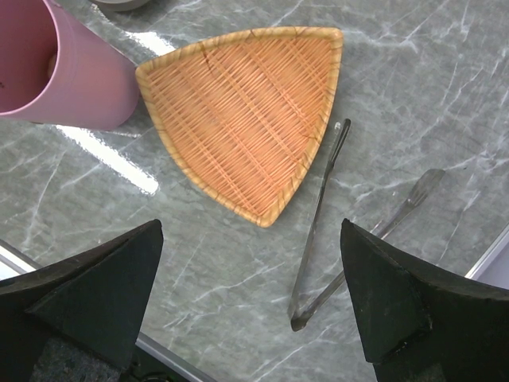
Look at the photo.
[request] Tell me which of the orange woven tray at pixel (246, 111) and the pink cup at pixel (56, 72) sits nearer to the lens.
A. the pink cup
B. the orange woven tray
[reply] A
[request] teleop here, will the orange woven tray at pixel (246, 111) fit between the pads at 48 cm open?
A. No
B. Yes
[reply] B
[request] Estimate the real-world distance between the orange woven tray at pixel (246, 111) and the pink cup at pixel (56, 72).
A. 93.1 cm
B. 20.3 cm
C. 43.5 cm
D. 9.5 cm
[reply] B
